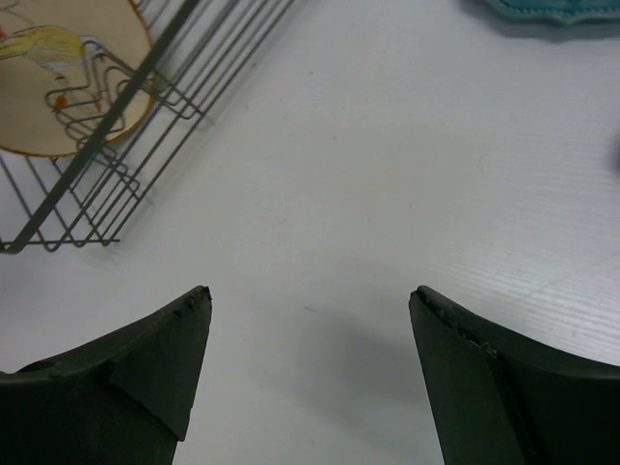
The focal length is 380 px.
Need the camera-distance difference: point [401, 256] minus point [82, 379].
21.5 centimeters.

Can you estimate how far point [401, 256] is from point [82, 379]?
24.0 centimeters.

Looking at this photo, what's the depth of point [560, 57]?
26.3 centimeters.

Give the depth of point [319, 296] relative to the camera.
30.4 centimeters.

